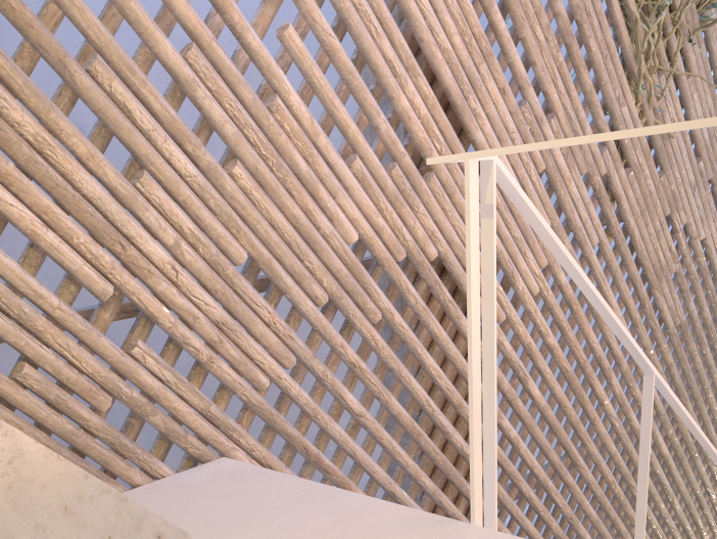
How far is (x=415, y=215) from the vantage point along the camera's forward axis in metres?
2.14

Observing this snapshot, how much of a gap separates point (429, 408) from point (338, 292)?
0.45 metres

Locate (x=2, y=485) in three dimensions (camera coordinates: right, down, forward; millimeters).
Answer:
(-328, 186, 743)

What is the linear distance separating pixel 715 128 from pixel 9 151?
2.74 metres

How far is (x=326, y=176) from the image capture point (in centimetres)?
189

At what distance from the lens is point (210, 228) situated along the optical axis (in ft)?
5.44

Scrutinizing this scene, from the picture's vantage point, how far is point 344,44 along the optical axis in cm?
406

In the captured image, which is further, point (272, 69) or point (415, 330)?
point (415, 330)

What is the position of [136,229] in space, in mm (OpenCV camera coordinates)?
(-378, -64, 1525)

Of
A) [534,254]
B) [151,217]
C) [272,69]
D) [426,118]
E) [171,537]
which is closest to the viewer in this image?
[171,537]

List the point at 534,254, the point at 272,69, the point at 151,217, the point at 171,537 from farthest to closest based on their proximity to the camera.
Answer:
the point at 534,254
the point at 272,69
the point at 151,217
the point at 171,537

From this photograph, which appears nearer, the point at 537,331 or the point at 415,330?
the point at 415,330

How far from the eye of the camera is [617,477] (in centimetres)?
318

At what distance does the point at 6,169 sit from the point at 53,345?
261mm

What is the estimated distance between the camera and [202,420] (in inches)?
63.7

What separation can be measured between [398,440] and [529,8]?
1.10 metres

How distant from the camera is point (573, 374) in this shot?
2.73 metres

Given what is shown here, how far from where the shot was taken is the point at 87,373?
1442 mm

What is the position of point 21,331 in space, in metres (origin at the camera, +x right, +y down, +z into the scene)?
(-0.53, 0.09, 1.35)

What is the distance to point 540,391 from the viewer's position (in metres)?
2.73

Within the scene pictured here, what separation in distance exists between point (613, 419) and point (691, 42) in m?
1.20

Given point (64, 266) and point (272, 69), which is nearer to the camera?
point (64, 266)

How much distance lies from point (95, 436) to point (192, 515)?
0.87 feet
